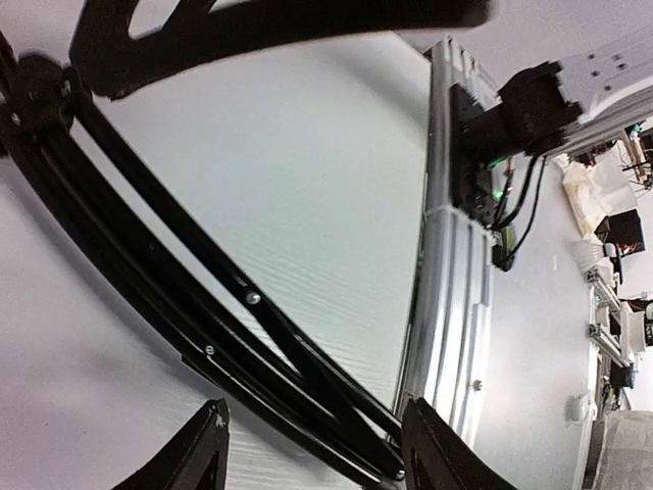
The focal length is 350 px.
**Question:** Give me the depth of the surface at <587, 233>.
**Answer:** 59.7 cm.

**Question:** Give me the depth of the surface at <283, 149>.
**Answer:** 26.7 cm.

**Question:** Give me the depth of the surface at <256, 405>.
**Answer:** 16.2 cm.

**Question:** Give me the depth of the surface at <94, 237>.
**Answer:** 14.0 cm.

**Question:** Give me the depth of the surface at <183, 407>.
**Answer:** 18.2 cm.

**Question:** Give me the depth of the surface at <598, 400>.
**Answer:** 53.1 cm.

